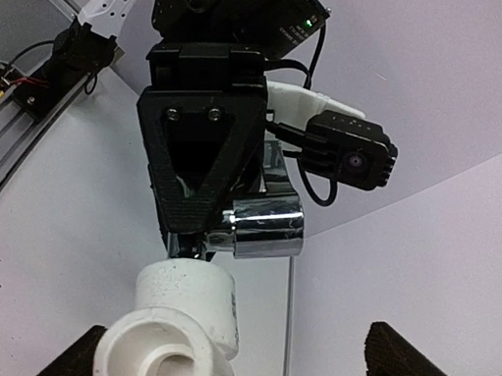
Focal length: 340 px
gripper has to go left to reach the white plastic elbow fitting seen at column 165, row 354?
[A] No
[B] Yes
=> B
